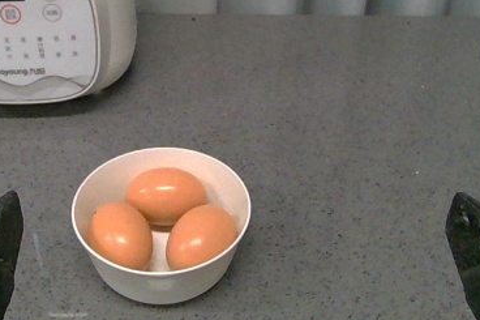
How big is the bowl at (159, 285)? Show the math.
True size ≈ 11.5 cm
Edges: (73, 225), (247, 225)
Size in the image = 247 - 73 = 174 px
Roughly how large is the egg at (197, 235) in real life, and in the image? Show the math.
True size ≈ 4.9 cm
Edges: (166, 251), (233, 218)
Size in the image = sqrt((233 - 166)^2 + (251 - 218)^2) = 75 px
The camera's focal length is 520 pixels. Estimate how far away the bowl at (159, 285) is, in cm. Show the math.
Distance = focal length * true size / size in the image = 520 * 11.5 / 174 = 34.4 cm
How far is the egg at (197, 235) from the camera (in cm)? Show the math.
Distance = focal length * true size / size in the image = 520 * 4.9 / 75 = 34.0 cm
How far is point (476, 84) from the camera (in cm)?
57.4
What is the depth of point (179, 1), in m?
0.738
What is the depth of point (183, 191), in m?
0.370
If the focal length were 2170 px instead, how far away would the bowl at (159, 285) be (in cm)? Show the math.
Distance = focal length * true size / size in the image = 2170 * 11.5 / 174 = 143.4 cm
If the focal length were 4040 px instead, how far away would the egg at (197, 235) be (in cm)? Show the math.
Distance = focal length * true size / size in the image = 4040 * 4.9 / 75 = 263.9 cm
